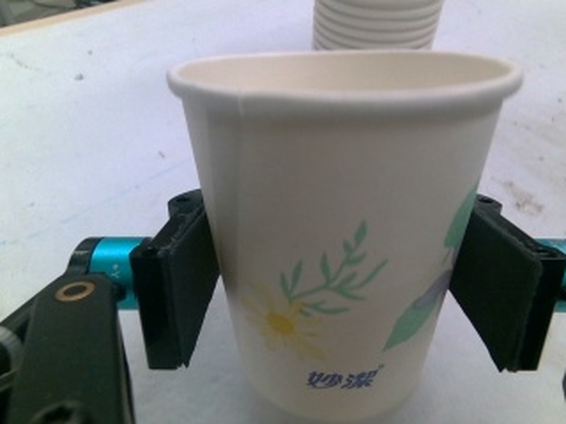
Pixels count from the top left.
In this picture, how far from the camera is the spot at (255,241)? About 0.067 meters
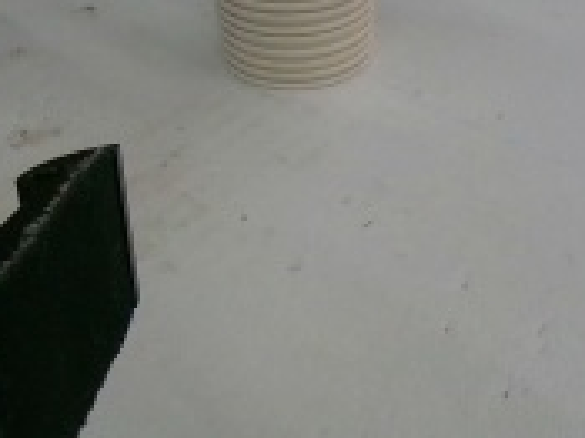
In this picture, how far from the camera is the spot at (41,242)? About 0.086 meters
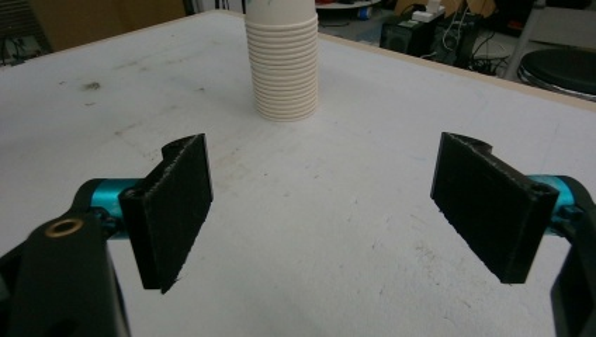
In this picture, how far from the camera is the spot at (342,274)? About 0.195 meters
